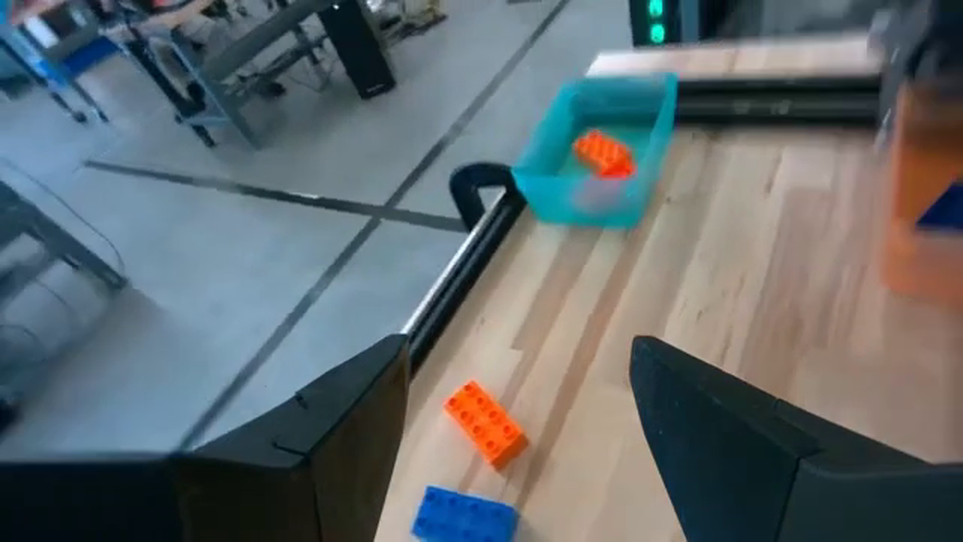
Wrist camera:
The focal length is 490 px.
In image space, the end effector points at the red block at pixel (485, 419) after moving down.
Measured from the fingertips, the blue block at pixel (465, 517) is 24.7 centimetres away.
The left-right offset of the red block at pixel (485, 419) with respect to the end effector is 1.0 centimetres left.
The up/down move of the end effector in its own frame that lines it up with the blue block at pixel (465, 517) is 19.9 centimetres down.
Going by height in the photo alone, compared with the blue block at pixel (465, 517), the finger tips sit higher.
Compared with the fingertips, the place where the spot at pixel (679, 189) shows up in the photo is higher.
